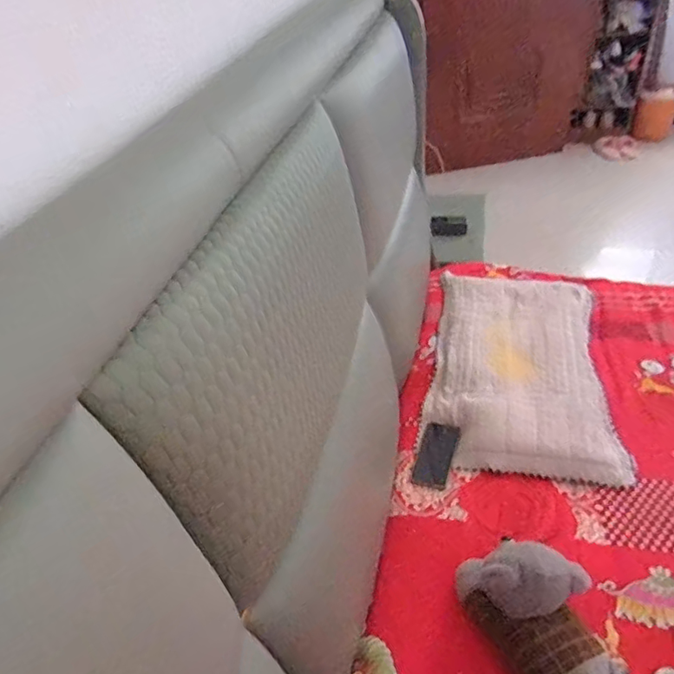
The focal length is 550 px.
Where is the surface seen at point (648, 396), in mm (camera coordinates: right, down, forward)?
(708, 137, 1255)

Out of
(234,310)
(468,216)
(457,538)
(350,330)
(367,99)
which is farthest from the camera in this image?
(468,216)

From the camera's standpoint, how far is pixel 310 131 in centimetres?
78.1

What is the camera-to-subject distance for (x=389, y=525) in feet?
3.37

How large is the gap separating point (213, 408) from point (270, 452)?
0.11 m

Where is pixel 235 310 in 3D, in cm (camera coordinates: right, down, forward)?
(-9.6, -2.5, 51.7)

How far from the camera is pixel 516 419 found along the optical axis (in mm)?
1155

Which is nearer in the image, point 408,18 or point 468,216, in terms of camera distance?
point 408,18

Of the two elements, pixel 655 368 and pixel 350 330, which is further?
pixel 655 368

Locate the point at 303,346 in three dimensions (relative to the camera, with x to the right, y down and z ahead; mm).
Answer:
(-41, 12, 651)

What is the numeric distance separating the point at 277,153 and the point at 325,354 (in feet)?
0.86

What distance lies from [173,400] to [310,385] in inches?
10.09

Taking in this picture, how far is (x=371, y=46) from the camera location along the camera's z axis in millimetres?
1239

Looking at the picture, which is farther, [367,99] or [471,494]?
[367,99]

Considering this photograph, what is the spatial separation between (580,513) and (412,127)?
39.34 inches

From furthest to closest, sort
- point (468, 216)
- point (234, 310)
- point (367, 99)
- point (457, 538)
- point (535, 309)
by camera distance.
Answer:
point (468, 216)
point (535, 309)
point (367, 99)
point (457, 538)
point (234, 310)

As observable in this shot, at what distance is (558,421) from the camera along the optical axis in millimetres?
1155

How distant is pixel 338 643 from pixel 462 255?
4.571 ft

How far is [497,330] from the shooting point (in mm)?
1409

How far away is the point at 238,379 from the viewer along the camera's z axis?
1.670ft

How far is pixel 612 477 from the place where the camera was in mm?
1083

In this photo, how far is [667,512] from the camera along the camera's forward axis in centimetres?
103.1

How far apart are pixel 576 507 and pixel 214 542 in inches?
31.50
